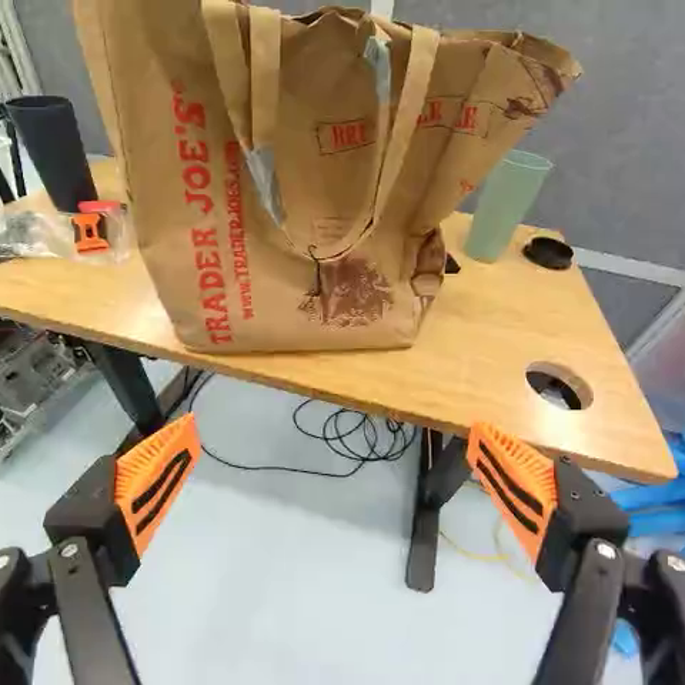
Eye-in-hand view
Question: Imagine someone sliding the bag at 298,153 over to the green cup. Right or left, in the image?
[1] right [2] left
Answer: [1]

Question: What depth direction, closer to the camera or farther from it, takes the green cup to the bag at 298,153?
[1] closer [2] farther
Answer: [1]

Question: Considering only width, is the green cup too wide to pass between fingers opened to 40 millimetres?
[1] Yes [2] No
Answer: [1]

